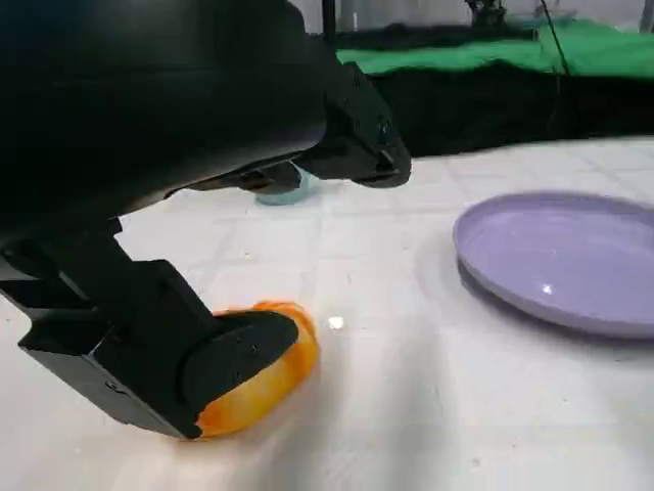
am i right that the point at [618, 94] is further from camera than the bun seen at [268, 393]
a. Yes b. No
a.
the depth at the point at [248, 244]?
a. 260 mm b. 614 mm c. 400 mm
c.
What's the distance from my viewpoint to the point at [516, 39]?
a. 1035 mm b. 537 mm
a.
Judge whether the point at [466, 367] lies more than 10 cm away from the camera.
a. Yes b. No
a.
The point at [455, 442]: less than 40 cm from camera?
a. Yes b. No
a.
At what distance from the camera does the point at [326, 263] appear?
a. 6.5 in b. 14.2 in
b.
